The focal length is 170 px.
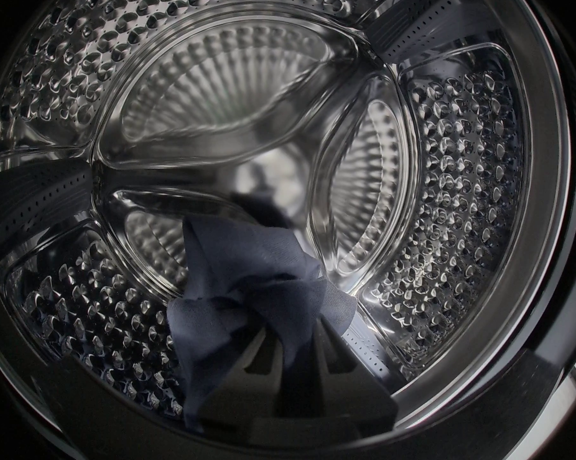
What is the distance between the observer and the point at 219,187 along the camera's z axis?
7.07 inches

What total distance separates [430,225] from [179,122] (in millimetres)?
387

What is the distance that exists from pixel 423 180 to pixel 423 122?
98mm

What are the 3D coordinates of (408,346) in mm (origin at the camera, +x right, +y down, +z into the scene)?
(170, 170, 170)

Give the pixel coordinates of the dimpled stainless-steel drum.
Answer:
[459,173]

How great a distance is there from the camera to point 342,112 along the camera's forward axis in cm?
17.8

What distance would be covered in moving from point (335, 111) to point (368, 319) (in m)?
0.331

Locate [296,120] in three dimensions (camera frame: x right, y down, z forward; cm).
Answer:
(0.9, -12.7, 16.8)

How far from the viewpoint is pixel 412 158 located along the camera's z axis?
0.227 metres

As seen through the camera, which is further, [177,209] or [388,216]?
[388,216]

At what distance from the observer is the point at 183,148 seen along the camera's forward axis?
15.9 centimetres

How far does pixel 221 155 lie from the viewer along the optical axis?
167mm

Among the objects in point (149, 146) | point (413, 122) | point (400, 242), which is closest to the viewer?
point (149, 146)

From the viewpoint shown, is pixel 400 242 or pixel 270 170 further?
pixel 400 242

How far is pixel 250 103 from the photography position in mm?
157

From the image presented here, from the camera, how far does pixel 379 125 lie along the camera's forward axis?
213 mm

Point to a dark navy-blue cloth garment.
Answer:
[256,286]

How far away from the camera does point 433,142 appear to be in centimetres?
18.3

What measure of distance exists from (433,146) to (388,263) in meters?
0.222
